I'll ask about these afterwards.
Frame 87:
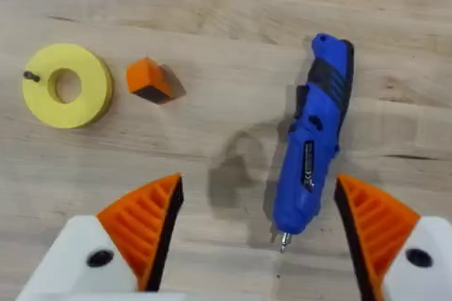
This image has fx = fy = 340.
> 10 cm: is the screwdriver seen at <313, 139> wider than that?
no
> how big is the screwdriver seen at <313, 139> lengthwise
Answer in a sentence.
The true length of the screwdriver seen at <313, 139>, not its pixel size, is 20.0 cm.
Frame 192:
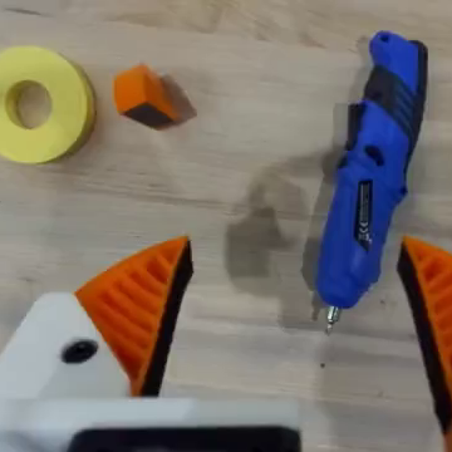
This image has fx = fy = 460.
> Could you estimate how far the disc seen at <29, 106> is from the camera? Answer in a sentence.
The disc seen at <29, 106> lies at roughly 36.1 cm from the camera.
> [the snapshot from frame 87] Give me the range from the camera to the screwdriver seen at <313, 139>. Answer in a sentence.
By my estimate, the screwdriver seen at <313, 139> is 33.2 cm from the camera.
